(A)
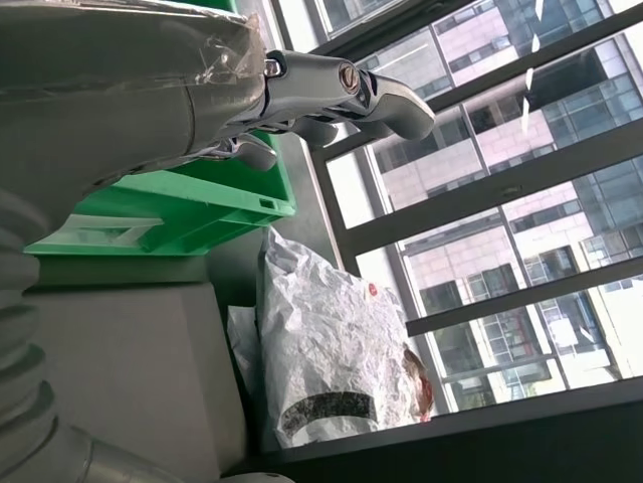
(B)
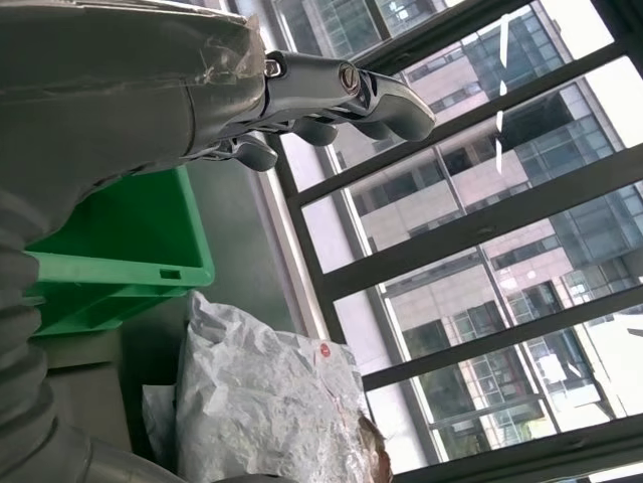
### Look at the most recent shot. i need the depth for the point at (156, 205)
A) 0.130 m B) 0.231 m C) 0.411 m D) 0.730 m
C)

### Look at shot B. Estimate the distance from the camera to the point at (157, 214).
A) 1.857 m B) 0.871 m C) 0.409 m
C)

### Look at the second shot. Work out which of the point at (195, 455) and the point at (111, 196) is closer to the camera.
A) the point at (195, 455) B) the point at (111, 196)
A)

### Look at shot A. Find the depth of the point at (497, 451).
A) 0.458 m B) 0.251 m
B)

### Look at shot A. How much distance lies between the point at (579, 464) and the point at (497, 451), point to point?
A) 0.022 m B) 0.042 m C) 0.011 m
B)

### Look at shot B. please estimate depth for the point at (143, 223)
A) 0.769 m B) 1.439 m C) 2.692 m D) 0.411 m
D)

